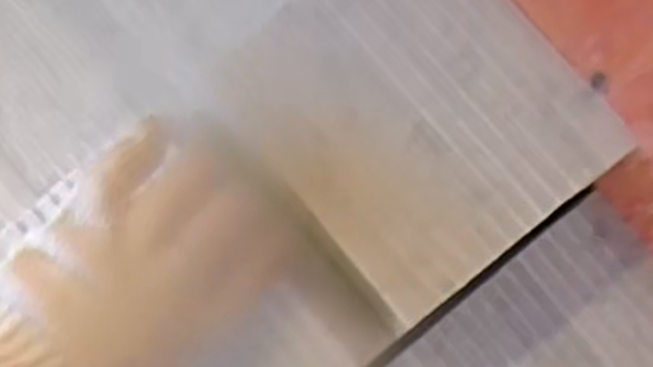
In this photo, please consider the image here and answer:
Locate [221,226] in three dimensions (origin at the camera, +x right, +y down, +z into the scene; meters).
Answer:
(-0.045, 0.019, 0.438)

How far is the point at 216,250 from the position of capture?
43.4 cm

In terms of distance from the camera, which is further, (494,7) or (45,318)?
(494,7)

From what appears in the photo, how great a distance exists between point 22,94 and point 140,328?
8.17 inches

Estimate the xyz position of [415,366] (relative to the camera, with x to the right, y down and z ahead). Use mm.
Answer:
(46, 93, 509)

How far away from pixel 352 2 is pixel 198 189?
0.366 ft

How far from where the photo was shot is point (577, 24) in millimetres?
416

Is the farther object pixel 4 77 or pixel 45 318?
pixel 4 77

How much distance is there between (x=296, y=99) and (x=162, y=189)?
73 mm

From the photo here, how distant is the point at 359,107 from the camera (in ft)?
1.482

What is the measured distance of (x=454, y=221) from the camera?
0.443 metres

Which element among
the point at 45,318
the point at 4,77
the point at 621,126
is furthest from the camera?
the point at 4,77

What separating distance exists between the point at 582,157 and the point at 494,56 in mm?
61

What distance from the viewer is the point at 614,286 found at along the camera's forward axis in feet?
1.678

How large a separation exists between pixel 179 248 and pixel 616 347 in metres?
0.236

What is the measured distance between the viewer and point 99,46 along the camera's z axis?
55.4 centimetres

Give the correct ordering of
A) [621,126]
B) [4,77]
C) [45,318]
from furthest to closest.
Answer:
[4,77]
[621,126]
[45,318]

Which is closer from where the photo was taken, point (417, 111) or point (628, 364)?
point (417, 111)

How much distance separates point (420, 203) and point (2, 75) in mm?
256

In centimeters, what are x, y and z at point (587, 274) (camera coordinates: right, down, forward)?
(13.6, 4.8, 51.0)

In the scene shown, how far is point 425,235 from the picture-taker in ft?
1.459

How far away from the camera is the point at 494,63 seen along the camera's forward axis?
44.8cm

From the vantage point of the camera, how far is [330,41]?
0.455 metres
